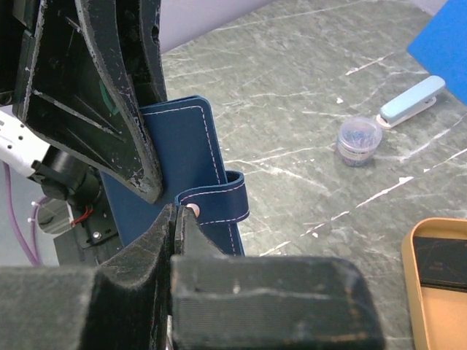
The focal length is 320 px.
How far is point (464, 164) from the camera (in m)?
0.474
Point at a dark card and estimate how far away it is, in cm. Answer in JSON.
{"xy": [456, 262], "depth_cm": 38.9}
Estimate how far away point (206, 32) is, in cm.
73.9
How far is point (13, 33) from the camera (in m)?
0.140
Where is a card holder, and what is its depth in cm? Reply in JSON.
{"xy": [198, 182], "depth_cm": 15.8}
